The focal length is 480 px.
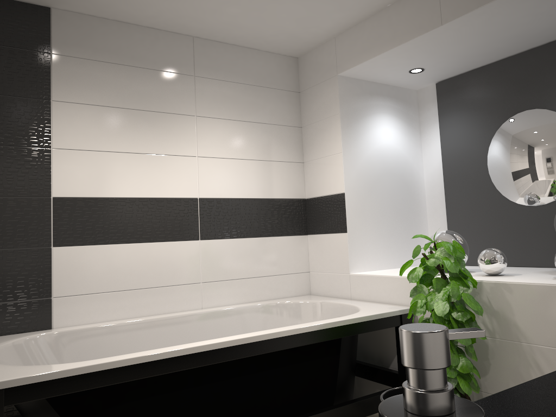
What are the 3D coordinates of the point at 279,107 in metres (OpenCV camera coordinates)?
(0.01, -0.65, 3.66)

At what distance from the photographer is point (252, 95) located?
3540mm

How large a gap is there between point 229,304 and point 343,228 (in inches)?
36.9

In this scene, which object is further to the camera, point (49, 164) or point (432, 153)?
point (432, 153)

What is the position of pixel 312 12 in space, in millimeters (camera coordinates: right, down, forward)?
(219, -1145, 3053)

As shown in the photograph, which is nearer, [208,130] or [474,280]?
[474,280]

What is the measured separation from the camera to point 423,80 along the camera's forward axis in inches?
143

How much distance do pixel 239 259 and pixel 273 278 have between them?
1.05ft

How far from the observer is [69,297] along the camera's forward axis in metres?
2.72

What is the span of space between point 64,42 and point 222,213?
1.43 meters

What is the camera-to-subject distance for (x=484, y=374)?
2.44 m

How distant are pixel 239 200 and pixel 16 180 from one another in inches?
54.6

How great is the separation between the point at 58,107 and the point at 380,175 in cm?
219

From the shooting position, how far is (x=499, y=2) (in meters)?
2.44

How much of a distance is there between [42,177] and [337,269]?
198cm

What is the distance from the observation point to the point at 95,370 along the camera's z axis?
181 centimetres

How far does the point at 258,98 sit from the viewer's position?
3568 millimetres

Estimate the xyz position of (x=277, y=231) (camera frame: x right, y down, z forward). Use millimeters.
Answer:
(-6, 286, 3533)

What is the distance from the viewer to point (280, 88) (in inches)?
145

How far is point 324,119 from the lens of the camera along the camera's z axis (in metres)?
3.54

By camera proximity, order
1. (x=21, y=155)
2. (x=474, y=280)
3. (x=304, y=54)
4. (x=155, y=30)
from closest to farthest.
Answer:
(x=474, y=280), (x=21, y=155), (x=155, y=30), (x=304, y=54)

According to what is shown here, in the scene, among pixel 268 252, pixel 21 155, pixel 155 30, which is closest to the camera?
pixel 21 155

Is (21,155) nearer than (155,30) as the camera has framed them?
Yes
